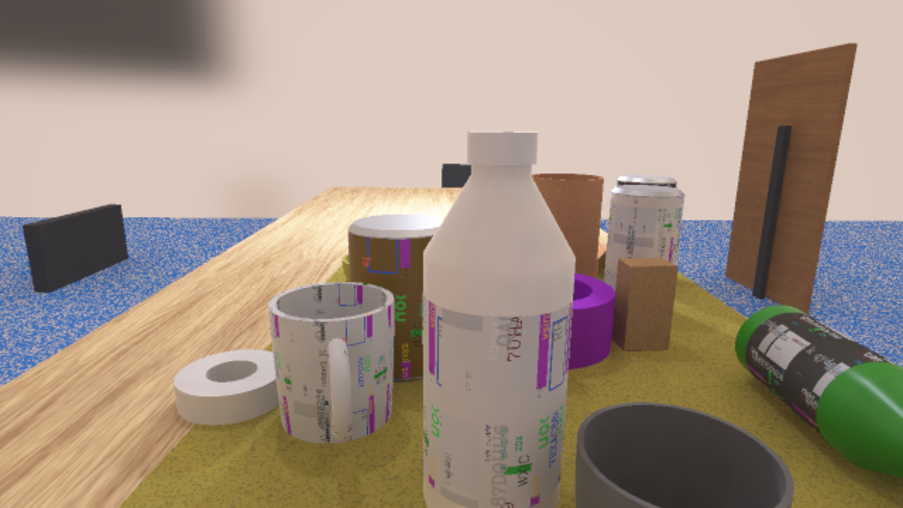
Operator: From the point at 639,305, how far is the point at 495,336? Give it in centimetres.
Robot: 25.0 cm
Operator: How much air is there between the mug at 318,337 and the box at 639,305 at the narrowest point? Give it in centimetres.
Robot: 19.7 cm
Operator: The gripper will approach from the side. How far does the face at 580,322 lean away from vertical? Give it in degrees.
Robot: 0°
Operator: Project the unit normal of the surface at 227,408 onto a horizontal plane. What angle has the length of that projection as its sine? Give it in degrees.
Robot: 90°
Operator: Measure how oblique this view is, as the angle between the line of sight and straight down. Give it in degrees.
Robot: 76°
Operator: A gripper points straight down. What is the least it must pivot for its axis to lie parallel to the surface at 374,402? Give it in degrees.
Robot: 3°
